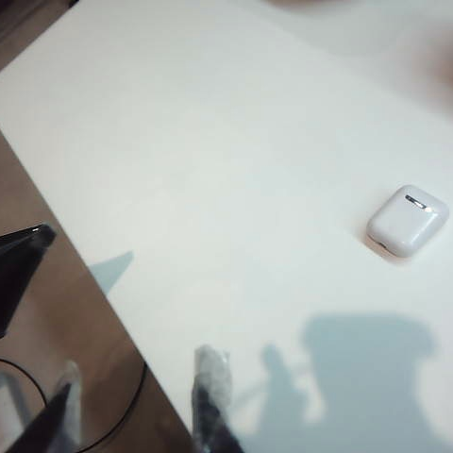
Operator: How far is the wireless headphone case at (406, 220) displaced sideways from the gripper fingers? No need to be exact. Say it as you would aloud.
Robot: right nineteen centimetres
